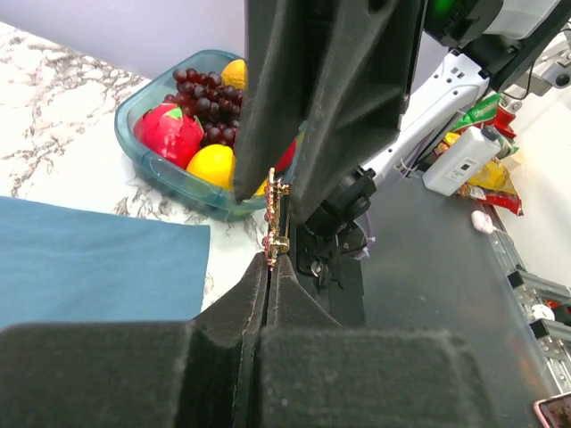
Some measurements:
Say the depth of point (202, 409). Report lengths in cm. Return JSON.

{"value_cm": 4.4}

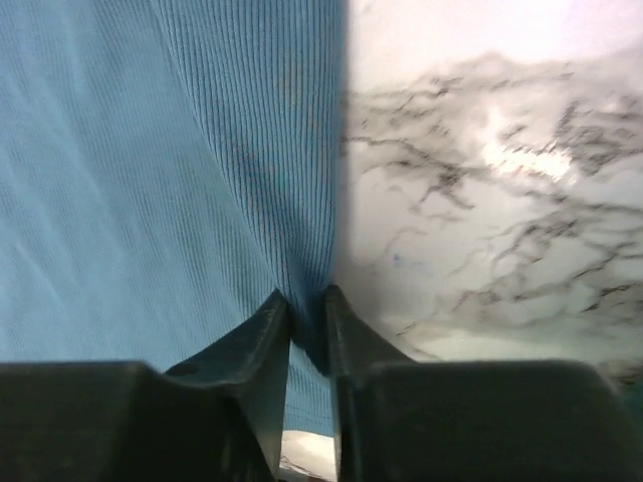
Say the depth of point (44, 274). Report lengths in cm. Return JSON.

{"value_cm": 19.4}

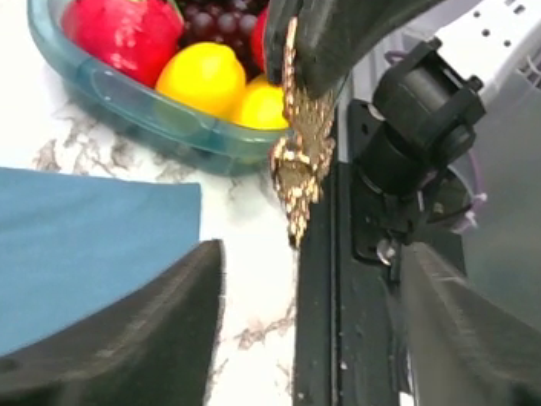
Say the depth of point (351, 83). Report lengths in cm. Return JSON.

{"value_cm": 65.1}

